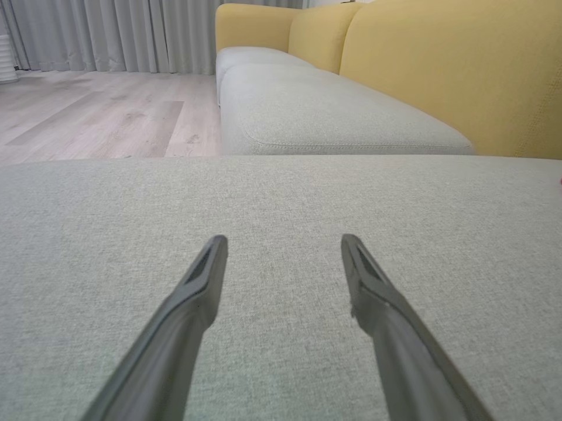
the surface at (3, 61) to the pale floor @ (56, 117) straight line: 135.1 cm.
range to the pale floor @ (56, 117): 164.9 cm.
farther from viewpoint the surface at (326, 357) vs the surface at (3, 61): The surface at (3, 61).
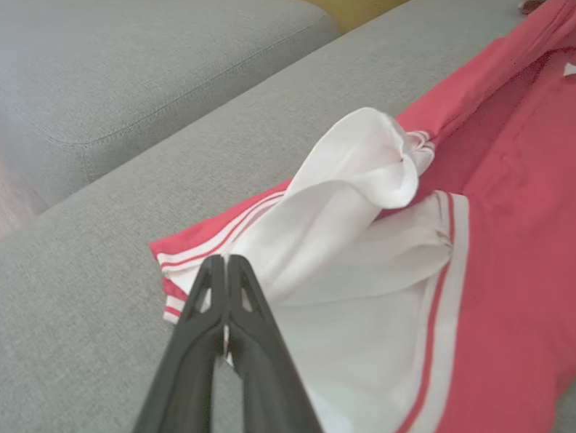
the garment @ (545, 203) to the surface at (495, 132) straight line: 7.3 cm.
range to the garment @ (545, 203): 22.2 cm.
farther from viewpoint the surface at (119, 213) vs the surface at (203, 78): The surface at (203, 78).
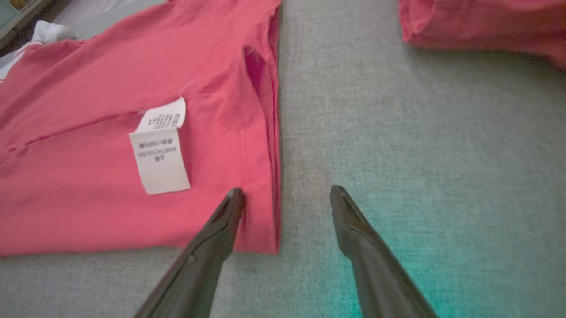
the red hem @ (261, 212) to the surface at (46, 138) straight line: 18.7 cm.
range to the red hem @ (261, 212): 10.5 cm.
farther from viewpoint the surface at (475, 130) vs the surface at (261, 55): The surface at (261, 55).
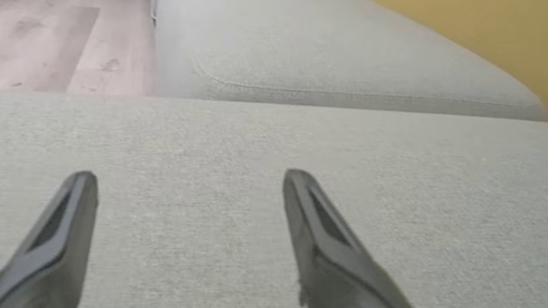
the surface at (63, 244) to the surface at (452, 149) straight line: 37.8 cm.
range to the surface at (115, 290): 20.9 cm.
farther from viewpoint the surface at (535, 226) vs the surface at (529, 61): The surface at (529, 61).
